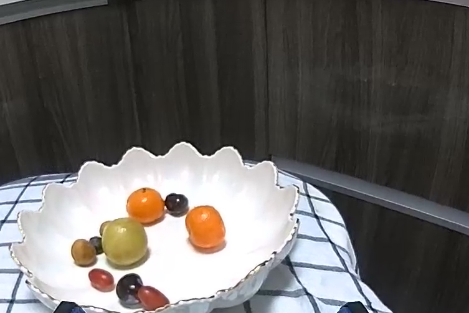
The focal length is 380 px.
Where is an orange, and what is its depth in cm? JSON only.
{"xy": [206, 229], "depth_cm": 38.0}
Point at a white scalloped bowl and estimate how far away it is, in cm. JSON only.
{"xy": [199, 282], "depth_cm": 35.3}
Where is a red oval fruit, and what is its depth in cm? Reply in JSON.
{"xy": [103, 280], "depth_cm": 34.8}
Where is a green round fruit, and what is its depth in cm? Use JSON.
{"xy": [123, 237], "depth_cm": 36.7}
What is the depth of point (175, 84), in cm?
80.4
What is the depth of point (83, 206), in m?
0.446
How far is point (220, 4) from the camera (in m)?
0.642
